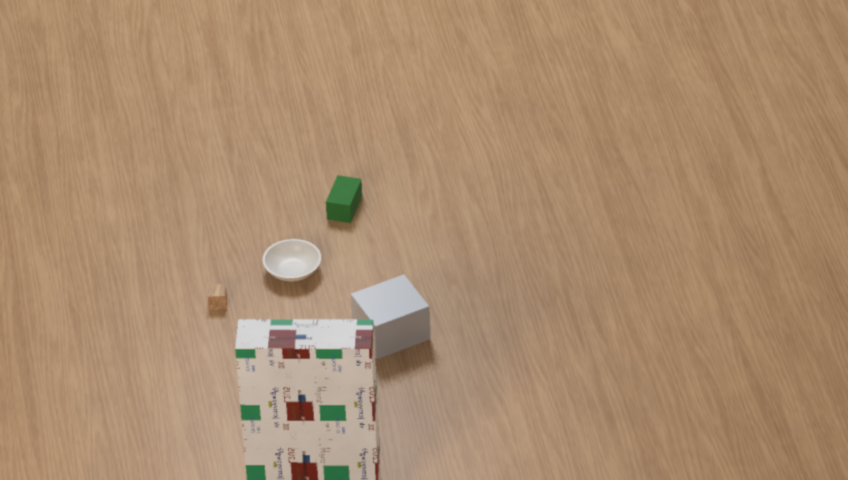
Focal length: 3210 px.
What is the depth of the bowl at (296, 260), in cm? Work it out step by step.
True size: about 8.4 cm
Edge pixels: (263, 260), (320, 260)
Apparent size = 320 - 263 = 57 px
Depth = focal length * true size / apparent size = 3210 * 8.4 / 57 = 473.1 cm
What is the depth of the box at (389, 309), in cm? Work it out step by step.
True size: about 10.1 cm
Edge pixels: (379, 283), (404, 348)
Apparent size = sqrt((404 - 379)^2 + (348 - 283)^2) = 70 px
Depth = focal length * true size / apparent size = 3210 * 10.1 / 70 = 463.2 cm
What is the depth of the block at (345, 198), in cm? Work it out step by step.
True size: about 4.8 cm
Edge pixels: (328, 196), (359, 201)
Apparent size = sqrt((359 - 328)^2 + (201 - 196)^2) = 31 px
Depth = focal length * true size / apparent size = 3210 * 4.8 / 31 = 497.0 cm
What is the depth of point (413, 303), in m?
4.582
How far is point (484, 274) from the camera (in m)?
4.722
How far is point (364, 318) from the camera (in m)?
4.581
